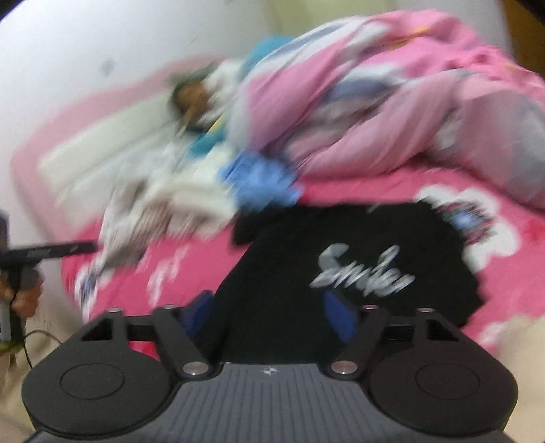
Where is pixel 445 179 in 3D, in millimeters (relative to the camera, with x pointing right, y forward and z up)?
(409, 483, 130)

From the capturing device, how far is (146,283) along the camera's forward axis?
0.509m

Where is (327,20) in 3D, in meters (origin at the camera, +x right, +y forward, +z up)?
(0.447, 1.435, 1.686)

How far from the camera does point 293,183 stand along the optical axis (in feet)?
2.197

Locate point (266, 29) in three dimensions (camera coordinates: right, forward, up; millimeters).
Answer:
(-36, 1690, 1795)

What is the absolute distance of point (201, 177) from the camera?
0.659 meters

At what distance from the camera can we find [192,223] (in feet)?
1.992

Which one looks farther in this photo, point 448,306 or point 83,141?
point 83,141

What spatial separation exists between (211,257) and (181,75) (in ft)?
4.178

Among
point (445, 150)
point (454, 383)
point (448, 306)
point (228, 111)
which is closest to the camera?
point (454, 383)

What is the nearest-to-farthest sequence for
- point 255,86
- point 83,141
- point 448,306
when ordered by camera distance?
point 448,306
point 255,86
point 83,141

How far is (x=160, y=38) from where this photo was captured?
1.074m

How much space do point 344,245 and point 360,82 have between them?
1.268 feet

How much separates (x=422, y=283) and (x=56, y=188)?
1272 mm

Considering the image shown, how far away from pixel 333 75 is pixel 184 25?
4.481 feet

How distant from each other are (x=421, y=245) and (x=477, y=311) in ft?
0.474

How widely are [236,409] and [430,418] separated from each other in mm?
41

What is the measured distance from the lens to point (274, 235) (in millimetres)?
491

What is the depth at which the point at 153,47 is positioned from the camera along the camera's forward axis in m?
1.060

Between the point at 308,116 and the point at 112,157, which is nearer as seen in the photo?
the point at 308,116

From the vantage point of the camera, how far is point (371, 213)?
47.2 centimetres

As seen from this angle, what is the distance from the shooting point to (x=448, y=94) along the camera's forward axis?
1.311 ft

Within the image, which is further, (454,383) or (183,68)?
(183,68)
